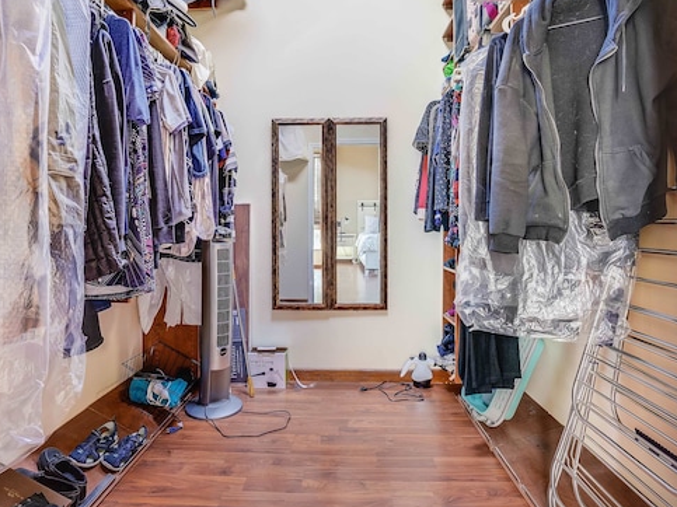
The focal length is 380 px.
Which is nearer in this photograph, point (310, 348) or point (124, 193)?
point (124, 193)

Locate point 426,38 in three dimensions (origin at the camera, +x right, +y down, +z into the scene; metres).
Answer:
(0.60, -1.46, 2.52)

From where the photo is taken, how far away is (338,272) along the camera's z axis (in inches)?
101

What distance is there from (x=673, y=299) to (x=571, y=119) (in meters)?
0.64

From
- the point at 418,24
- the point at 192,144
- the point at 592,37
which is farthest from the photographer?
the point at 418,24

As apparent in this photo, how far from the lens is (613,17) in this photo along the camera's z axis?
93 cm

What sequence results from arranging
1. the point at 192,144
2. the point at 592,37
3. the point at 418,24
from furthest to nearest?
1. the point at 418,24
2. the point at 192,144
3. the point at 592,37

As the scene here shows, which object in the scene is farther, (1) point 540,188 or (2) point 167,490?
(2) point 167,490

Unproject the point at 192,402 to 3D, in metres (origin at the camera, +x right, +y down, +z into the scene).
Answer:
(-0.84, 0.85, 2.16)

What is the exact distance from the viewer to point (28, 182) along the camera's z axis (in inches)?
28.6

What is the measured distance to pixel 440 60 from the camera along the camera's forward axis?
2487 millimetres

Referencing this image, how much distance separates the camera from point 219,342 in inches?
81.5

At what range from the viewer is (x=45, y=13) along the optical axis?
2.45ft

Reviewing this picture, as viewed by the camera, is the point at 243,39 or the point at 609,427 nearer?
the point at 609,427

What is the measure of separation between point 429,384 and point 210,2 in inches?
116

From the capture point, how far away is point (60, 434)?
5.35 feet

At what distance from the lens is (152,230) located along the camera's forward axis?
1.27 metres

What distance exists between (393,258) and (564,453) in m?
1.49

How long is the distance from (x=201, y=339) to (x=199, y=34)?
2074 mm

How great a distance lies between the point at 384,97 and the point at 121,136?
1.89 m

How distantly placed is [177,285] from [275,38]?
1.78 metres

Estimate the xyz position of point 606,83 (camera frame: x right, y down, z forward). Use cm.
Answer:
(67, -43, 95)

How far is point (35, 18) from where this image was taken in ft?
2.38
